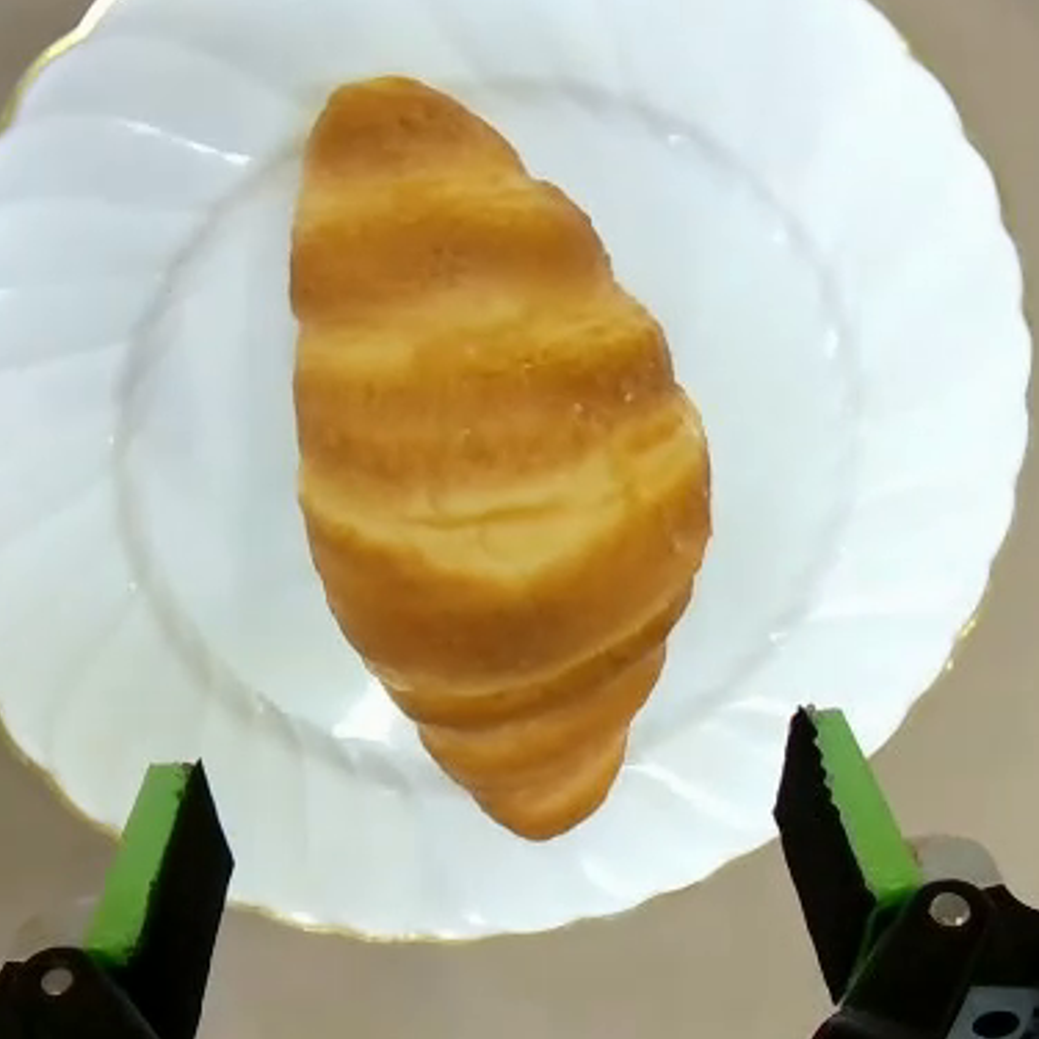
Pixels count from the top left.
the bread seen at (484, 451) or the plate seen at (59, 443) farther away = plate
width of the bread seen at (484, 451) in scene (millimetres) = 67
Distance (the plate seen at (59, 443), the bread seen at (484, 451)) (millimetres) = 79
